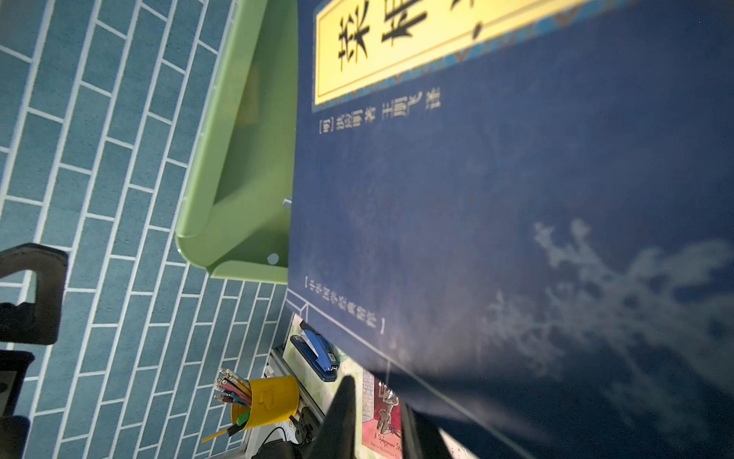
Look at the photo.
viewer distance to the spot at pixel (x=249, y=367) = 0.707 metres
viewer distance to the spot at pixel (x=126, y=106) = 0.446 metres
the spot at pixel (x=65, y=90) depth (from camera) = 0.399 metres
